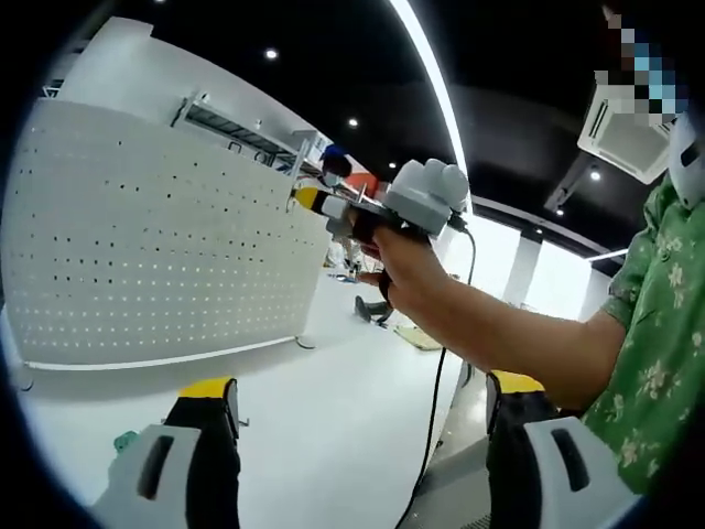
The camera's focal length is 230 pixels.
Comparing pixel (284, 288) and pixel (227, 353), the more distant object is pixel (284, 288).
The direct distance between pixel (236, 137) and pixel (227, 353) works out to 273 centimetres.
Of the pair pixel (267, 111) and pixel (480, 316), the one farther out is pixel (267, 111).
